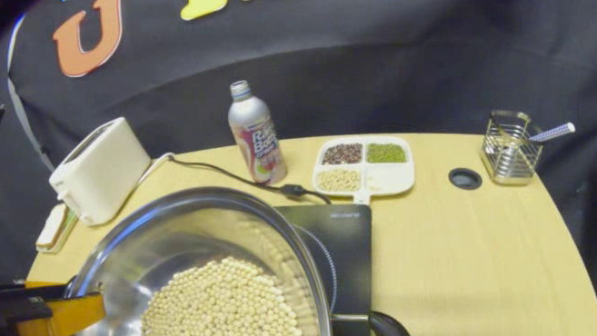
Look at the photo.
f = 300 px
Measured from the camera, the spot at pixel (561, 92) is 45.7cm away.
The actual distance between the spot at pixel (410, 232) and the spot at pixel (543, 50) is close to 55.6cm.
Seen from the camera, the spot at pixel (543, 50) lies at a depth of 42.4cm.
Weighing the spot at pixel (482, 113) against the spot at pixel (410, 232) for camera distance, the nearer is the spot at pixel (410, 232).
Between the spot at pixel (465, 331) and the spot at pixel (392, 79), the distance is 55.9cm.
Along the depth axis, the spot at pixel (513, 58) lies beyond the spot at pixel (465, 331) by 25.7cm.
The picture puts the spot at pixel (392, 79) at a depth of 59.6cm.
